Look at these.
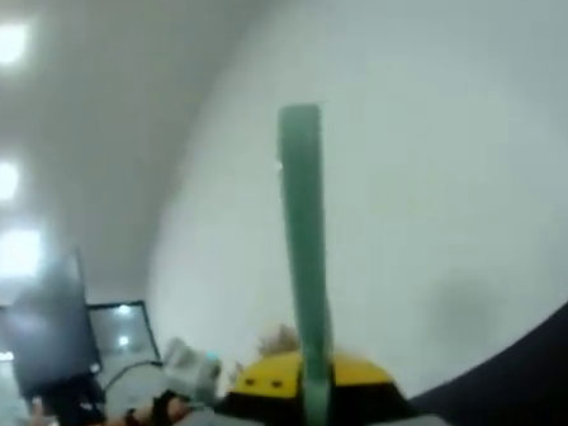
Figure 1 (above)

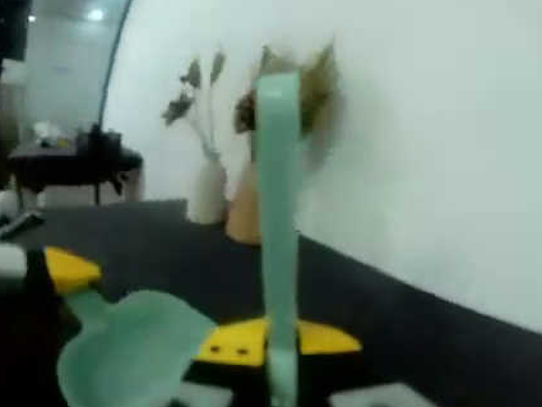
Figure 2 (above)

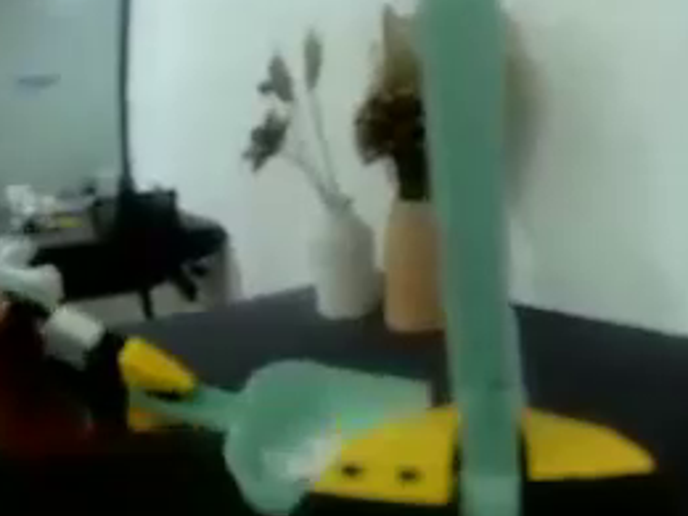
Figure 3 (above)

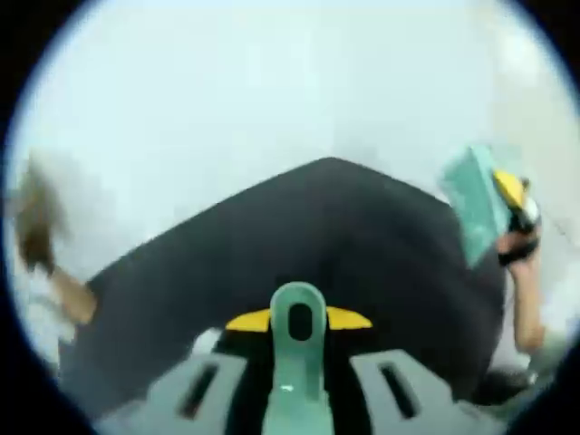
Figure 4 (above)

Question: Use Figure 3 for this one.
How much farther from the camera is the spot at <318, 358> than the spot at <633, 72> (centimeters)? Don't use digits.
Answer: nine centimetres

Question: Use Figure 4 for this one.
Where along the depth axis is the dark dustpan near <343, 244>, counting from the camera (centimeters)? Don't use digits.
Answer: thirty-four centimetres

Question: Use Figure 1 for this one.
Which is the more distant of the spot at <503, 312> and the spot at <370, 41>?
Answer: the spot at <370, 41>

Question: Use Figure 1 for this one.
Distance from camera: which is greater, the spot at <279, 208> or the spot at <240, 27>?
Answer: the spot at <240, 27>

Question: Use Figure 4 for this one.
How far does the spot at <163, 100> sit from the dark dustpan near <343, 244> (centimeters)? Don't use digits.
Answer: forty-eight centimetres

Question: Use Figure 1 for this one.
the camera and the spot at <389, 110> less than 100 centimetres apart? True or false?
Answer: true

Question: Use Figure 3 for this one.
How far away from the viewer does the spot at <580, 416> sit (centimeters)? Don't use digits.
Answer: thirty-seven centimetres

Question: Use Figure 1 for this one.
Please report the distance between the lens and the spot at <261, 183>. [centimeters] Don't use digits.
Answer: ninety-eight centimetres

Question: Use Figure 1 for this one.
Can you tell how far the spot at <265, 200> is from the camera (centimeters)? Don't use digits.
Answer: ninety-six centimetres

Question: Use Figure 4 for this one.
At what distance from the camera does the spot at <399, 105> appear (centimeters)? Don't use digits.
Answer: forty-two centimetres

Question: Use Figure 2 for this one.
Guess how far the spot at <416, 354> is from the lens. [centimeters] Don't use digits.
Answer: twenty-three centimetres

